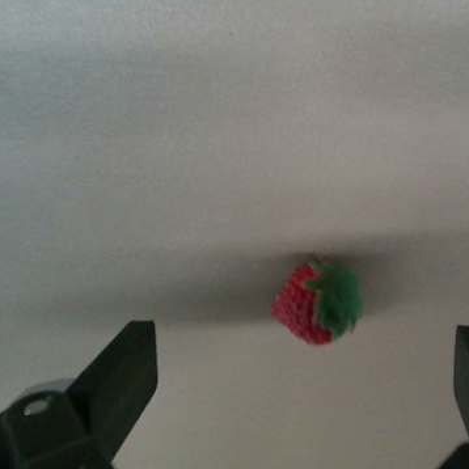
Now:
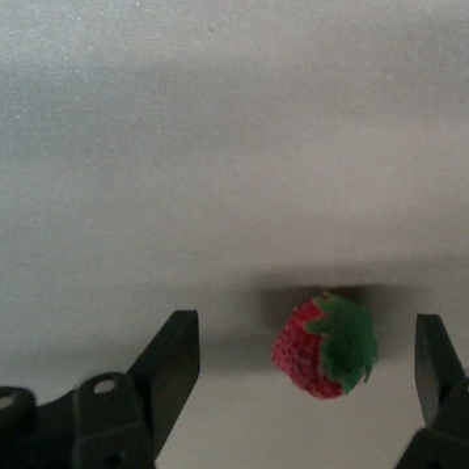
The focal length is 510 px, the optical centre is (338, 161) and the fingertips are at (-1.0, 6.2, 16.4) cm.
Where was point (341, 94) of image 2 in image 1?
[339, 92]
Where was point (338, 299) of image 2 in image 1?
[330, 264]
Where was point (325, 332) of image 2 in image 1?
[319, 289]
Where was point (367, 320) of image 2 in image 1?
[354, 281]
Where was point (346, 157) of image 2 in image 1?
[341, 144]
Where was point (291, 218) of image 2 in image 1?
[292, 193]
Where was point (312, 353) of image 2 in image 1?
[307, 306]
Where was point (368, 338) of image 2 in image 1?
[355, 296]
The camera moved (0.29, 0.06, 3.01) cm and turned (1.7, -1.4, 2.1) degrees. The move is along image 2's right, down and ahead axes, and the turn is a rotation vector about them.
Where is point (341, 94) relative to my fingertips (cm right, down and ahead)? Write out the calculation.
Same point in image 1: (339, 92)
Lens distortion: small
Corrected for the turn = (339, 92) rotated by (-1.7, 1.4, -2.1) degrees = (349, 107)
Parallax in y = 107 - 94 = 13 px
Pixels from centre = 107 - 161 = -54 px
Depth = (focal length * move down - pixels from centre * move ahead) / parallax = (510 * 0.06 - (-54) * 3.01) / 13 = (30.6 - (-162.54)) / 13 = 193.14 / 13 = 14.9 cm
Right of the camera = (x - centre x) * depth / focal length = (341 - 338) * 14.9 / 510 = 0.1 cm
Down from the camera = (y - centre y) * depth / focal length = (94 - 161) * 14.9 / 510 = -2.0 cm
From the fingertips = (right, down, depth) - fingertips = (0.1, -2.0, 14.9) - (-1.0, 6.2, 16.4) = (1.1, -8.2, -1.5) cm
Between the fingers? no
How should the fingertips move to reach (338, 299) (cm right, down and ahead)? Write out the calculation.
Same point in image 1: (330, 264)
Lens distortion: small
Corrected for the turn = (330, 264) rotated by (-1.7, 1.4, -2.1) degrees = (347, 280)
Parallax in y = 280 - 299 = -19 px
Pixels from centre = 280 - 161 = 119 px
Depth = (focal length * move down - pixels from centre * move ahead) / parallax = (510 * 0.06 - 119 * 3.01) / (-19) = (30.6 - 358.19) / (-19) = -327.59 / (-19) = 17.2 cm
Right of the camera = (x - centre x) * depth / focal length = (338 - 338) * 17.2 / 510 = 0.0 cm
Down from the camera = (y - centre y) * depth / focal length = (299 - 161) * 17.2 / 510 = 4.7 cm
From the fingertips = (right, down, depth) - fingertips = (0.0, 4.7, 17.2) - (-1.0, 6.2, 16.4) = (1.0, -1.5, 0.8) cm
Between the fingers? maybe
